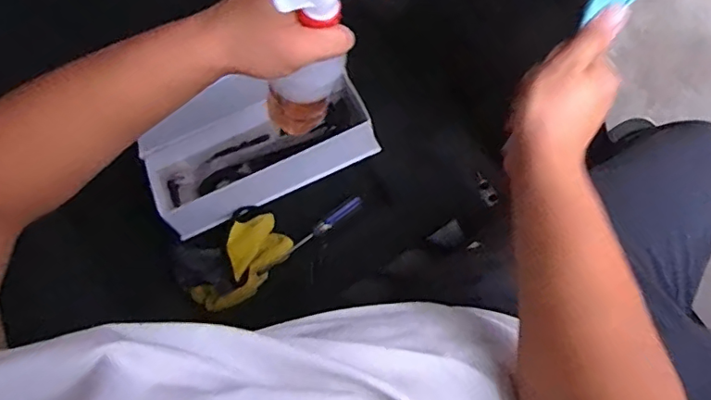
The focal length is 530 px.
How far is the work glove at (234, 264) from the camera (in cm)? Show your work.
Opposite edges: (181, 285), (293, 240)
Physical size ≈ 16.4 cm
Size in pixels = √((293 − 181)² + (285 − 240)²) = 121 px
Distance = focal length × physical size ÷ size in pixels = 530 × 16.4 ÷ 121 = 71.8 cm
